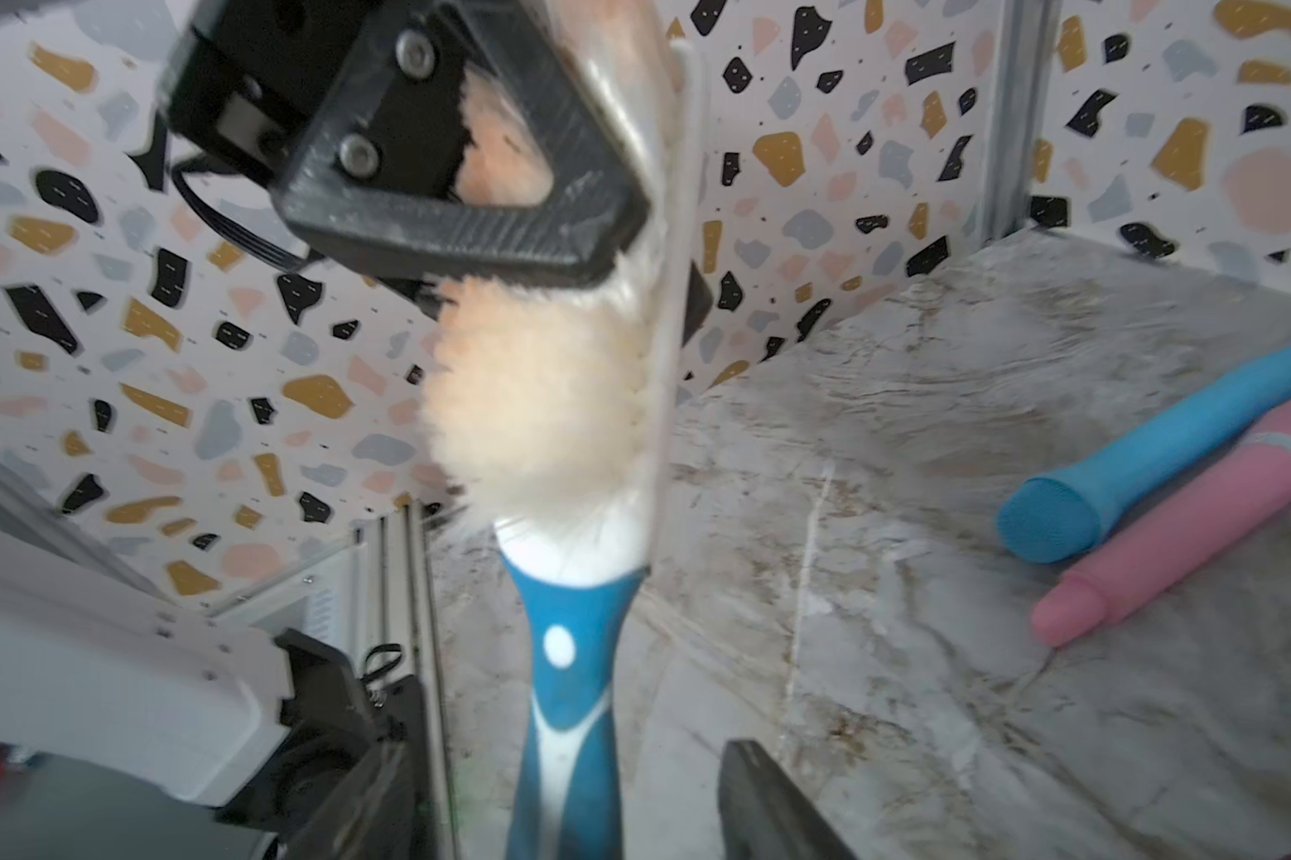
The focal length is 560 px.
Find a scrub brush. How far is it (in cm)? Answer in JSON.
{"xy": [554, 385], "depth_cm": 8.8}
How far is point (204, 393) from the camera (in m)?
0.51
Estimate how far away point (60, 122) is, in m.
0.40
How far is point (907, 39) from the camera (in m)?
0.52
